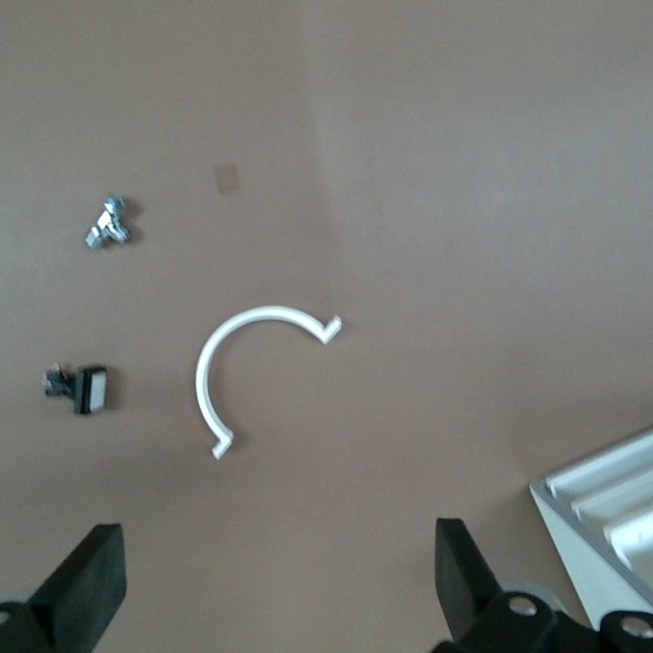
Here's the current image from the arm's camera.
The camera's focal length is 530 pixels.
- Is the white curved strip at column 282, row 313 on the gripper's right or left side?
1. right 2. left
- 2
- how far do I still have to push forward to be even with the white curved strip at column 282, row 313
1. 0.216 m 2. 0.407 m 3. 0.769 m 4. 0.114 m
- 2
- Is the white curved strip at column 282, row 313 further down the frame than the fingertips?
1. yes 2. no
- 2
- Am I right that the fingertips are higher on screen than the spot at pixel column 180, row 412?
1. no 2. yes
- 1
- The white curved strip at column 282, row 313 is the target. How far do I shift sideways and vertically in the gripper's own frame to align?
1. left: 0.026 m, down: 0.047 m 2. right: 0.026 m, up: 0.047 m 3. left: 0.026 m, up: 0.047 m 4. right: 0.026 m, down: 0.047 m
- 3
